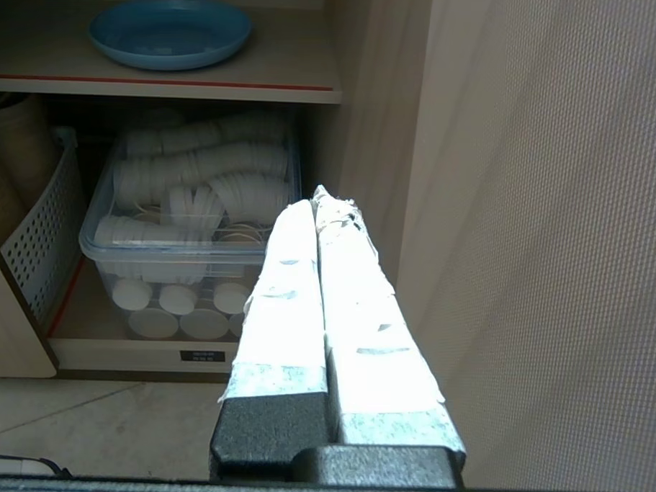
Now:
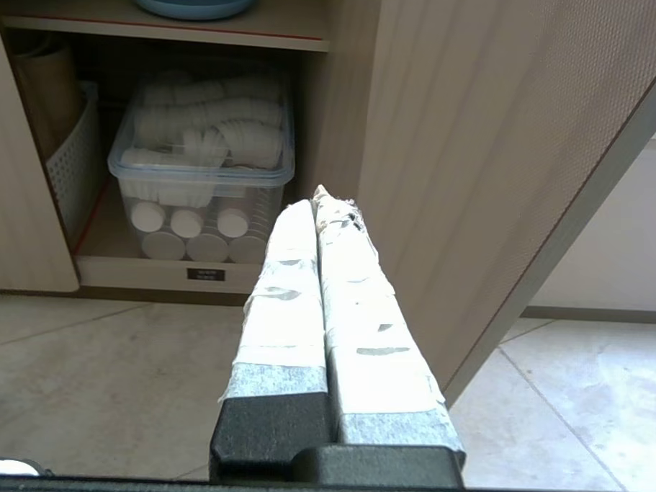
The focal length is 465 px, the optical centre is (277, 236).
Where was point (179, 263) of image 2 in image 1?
[171, 344]
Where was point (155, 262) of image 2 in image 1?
[143, 344]
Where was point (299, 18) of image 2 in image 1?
[304, 59]
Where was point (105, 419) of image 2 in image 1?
out of view
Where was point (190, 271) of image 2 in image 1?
[184, 353]
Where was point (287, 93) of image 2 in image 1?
[293, 134]
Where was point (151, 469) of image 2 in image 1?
out of view
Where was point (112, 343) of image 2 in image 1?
[96, 438]
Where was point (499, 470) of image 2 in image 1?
out of view
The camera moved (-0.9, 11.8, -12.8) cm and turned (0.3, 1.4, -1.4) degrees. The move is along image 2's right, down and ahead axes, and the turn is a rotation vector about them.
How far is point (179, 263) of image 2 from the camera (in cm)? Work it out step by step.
Same point in image 1: (171, 344)
Lens distortion: small
With the camera's turn undone = (171, 344) rotated by (-0.3, -1.4, 1.4) degrees = (156, 344)
Disparity in y = 344 − 263 = 81 px
Pixels from centre = 344 − 236 = 108 px
Depth = (focal length × move down − pixels from centre × move ahead) ÷ disparity = (465 × 11.8 − 108 × (-12.8)) ÷ 81 = (5487 − (-1382.4)) ÷ 81 = 6869.4 ÷ 81 = 84.8 cm
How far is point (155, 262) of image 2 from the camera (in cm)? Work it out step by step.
Same point in image 1: (143, 344)
Lens distortion: small
With the camera's turn undone = (143, 344) rotated by (-0.3, -1.4, 1.4) degrees = (128, 344)
Disparity in y = 344 − 262 = 82 px
Pixels from centre = 344 − 236 = 108 px
Depth = (focal length × move down − pixels from centre × move ahead) ÷ disparity = (465 × 11.8 − 108 × (-12.8)) ÷ 82 = (5487 − (-1382.4)) ÷ 82 = 6869.4 ÷ 82 = 83.8 cm
